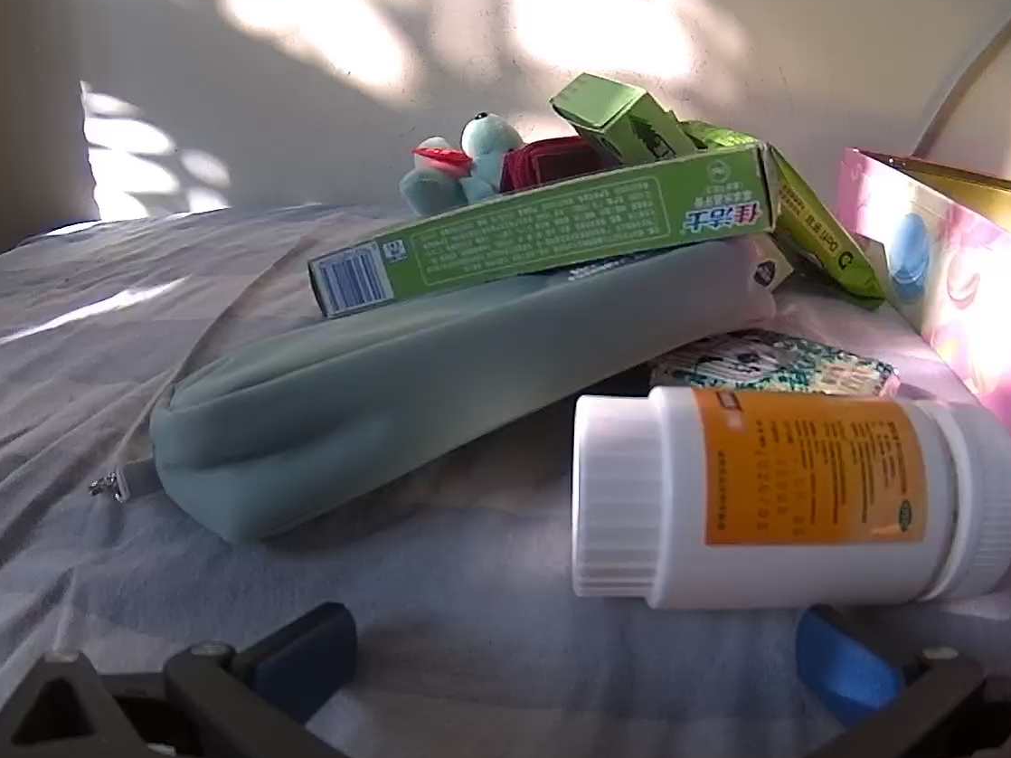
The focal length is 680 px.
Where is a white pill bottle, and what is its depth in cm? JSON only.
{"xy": [788, 495], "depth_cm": 13.2}
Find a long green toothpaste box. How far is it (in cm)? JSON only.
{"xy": [544, 236], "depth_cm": 24.3}
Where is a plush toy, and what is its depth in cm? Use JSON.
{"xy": [463, 156], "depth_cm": 38.7}
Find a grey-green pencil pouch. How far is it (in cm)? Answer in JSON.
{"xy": [427, 378], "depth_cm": 16.9}
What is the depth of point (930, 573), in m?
0.137
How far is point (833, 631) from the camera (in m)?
0.119
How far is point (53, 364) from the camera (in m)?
0.262
